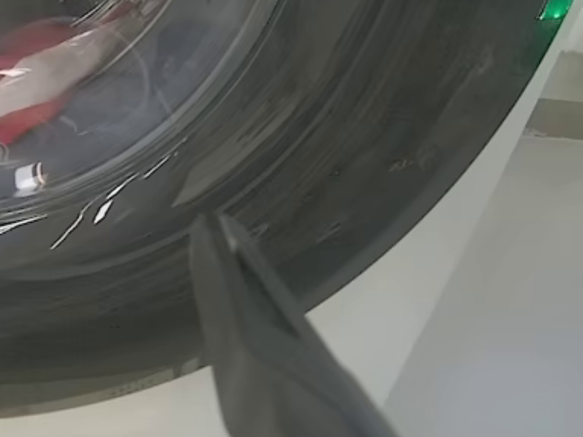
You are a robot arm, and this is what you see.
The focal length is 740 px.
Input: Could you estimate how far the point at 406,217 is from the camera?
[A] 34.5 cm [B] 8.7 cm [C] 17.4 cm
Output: [A]
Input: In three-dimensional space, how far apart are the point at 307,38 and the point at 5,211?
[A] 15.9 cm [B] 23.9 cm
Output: [A]
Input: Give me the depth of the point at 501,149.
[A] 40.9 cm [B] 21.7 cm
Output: [A]
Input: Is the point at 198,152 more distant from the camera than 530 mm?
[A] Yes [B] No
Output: [B]
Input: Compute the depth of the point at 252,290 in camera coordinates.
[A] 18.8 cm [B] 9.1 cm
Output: [B]
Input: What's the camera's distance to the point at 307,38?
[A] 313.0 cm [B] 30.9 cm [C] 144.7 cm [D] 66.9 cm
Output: [B]
